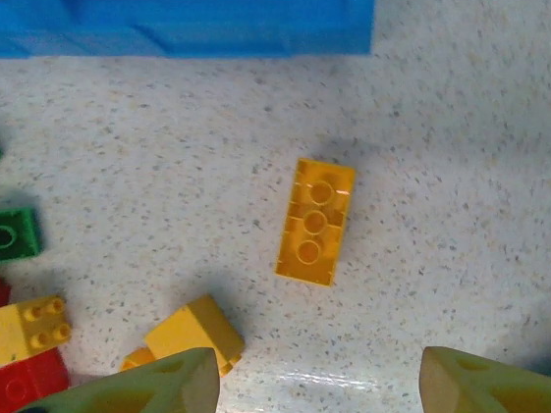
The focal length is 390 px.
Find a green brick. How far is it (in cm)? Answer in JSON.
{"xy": [18, 231], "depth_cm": 23.7}
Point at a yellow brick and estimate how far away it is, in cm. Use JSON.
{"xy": [32, 326], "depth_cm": 21.9}
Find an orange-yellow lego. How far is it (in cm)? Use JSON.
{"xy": [323, 185], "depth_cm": 20.4}
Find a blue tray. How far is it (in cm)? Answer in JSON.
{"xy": [43, 20], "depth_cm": 17.9}
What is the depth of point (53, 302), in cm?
23.1
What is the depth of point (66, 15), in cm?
17.5
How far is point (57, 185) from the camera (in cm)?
24.3
